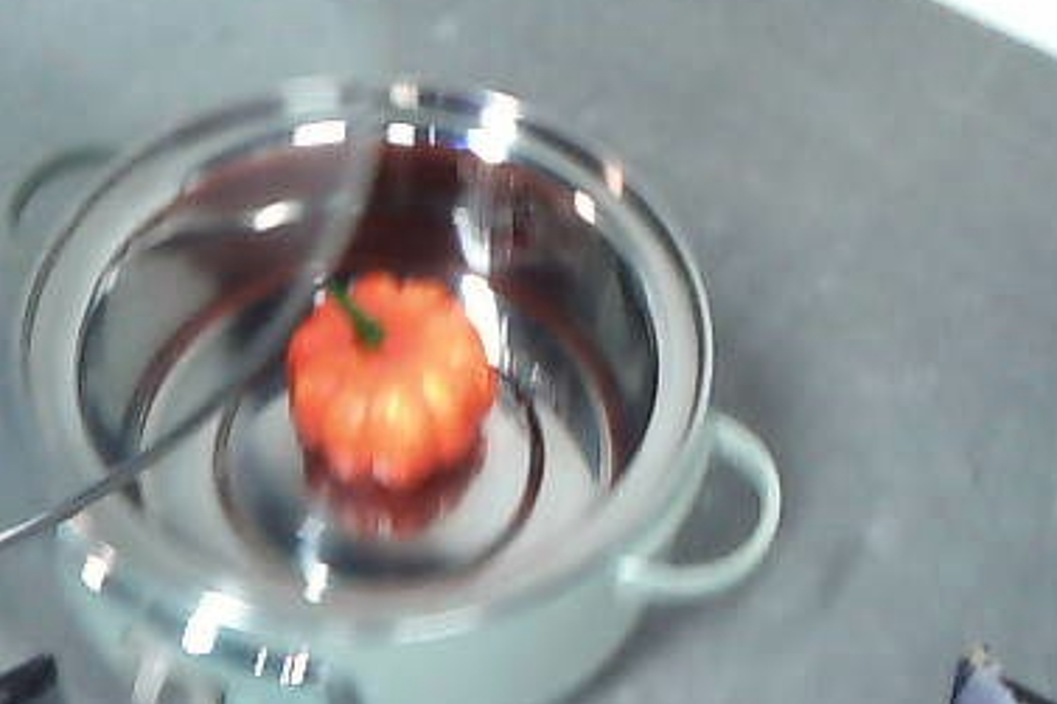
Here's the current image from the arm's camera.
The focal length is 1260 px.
How far does the camera sit from the orange pumpkin?
(A) 9.9cm (B) 21.1cm (C) 4.6cm (D) 45.3cm
=> (D)
What depth does the camera see the pot at?
(A) 24.6cm (B) 14.9cm (C) 40.6cm
=> (C)
Quick check: width of the orange pumpkin?
(A) 27.7cm (B) 7.4cm (C) 17.9cm (D) 11.5cm
=> (B)
